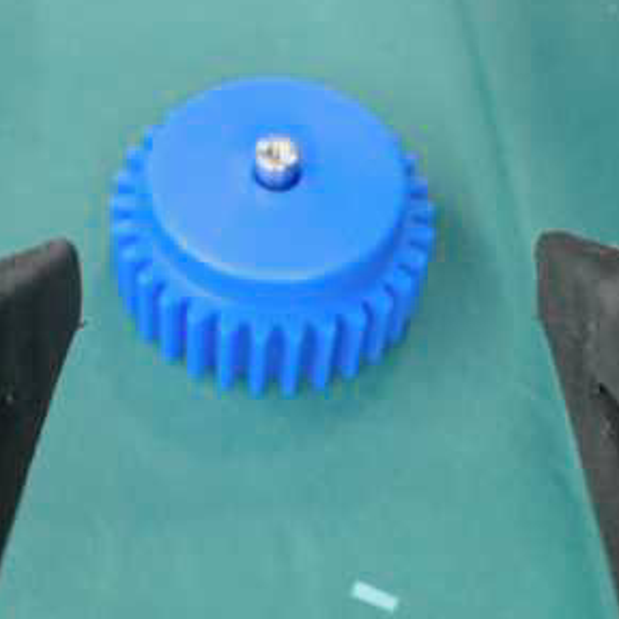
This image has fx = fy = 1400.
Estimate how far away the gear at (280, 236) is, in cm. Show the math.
Actual size ≈ 8.9 cm
Edges: (110, 236), (433, 236)
Apparent size = 433 − 110 = 323 px
Depth = focal length × actual size ÷ apparent size = 1400 × 8.9 ÷ 323 = 38.6 cm
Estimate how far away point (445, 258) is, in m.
0.416
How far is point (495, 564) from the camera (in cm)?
35.7
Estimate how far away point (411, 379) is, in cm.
39.0
